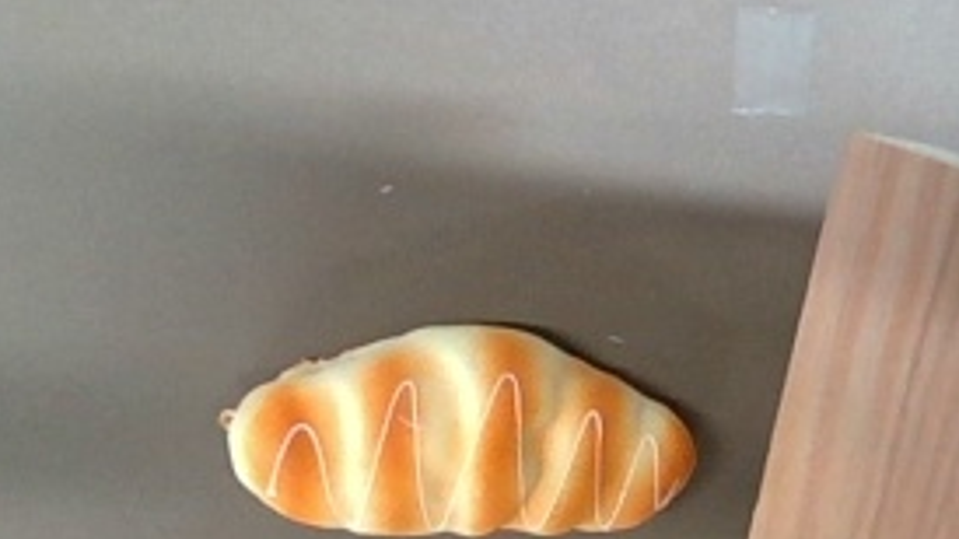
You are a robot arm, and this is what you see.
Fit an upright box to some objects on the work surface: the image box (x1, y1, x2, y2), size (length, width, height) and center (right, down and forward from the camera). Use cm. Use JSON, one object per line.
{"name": "bread loaf", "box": [220, 326, 696, 536], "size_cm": [13.0, 5.6, 4.0], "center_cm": [-0.4, 4.4, 39.4]}

